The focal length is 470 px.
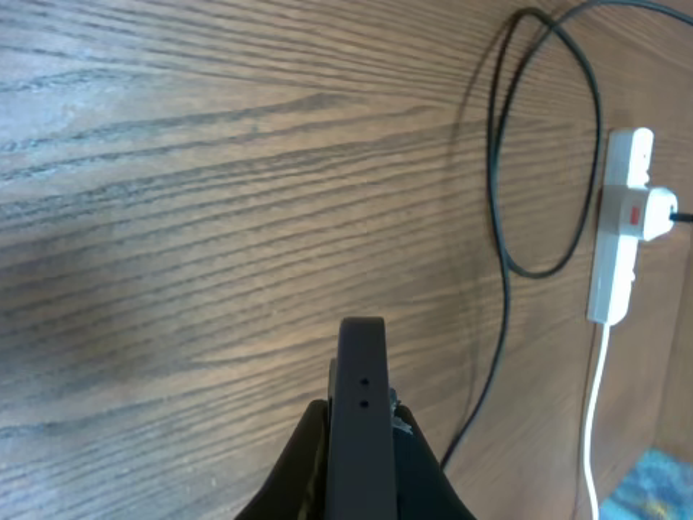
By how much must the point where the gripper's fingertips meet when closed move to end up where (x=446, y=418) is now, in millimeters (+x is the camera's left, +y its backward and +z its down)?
(-75, -268, 90)

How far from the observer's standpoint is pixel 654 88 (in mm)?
519

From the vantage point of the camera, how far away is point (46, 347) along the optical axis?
176 millimetres

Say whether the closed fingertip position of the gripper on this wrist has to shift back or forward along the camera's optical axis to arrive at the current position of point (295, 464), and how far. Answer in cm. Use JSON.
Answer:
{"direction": "back", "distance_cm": 2.7}

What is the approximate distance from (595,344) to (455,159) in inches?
14.53

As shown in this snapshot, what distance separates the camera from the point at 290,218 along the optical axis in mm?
235

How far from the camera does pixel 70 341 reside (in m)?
0.18

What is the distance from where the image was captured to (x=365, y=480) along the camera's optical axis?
0.06m

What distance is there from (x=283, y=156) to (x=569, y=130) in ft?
0.97

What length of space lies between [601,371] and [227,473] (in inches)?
20.47

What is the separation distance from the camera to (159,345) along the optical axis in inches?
8.02

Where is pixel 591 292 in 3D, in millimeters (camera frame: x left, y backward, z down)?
(-269, -502, 36)

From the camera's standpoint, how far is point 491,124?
12.88 inches

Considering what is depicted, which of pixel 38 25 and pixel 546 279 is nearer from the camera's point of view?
pixel 38 25

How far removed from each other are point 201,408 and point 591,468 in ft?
2.04

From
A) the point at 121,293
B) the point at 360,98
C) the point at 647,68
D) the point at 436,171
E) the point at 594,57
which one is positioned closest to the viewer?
the point at 121,293

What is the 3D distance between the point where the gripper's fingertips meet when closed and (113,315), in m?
0.14

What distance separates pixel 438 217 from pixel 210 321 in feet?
0.54

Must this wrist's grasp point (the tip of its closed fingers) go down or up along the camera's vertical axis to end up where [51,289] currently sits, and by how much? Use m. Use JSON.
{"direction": "up", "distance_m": 0.023}

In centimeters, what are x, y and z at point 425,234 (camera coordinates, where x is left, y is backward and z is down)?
(-5.1, -30.3, -1.6)

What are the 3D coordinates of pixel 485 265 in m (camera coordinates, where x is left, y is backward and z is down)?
(-0.108, -0.358, 0.004)

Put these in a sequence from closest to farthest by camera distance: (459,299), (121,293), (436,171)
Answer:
(121,293)
(436,171)
(459,299)

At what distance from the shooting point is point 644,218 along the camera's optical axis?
0.43 meters

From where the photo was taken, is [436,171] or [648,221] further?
[648,221]

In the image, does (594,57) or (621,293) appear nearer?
(594,57)

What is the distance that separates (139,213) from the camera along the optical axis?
0.617 ft

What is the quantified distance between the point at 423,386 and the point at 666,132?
19.40 inches
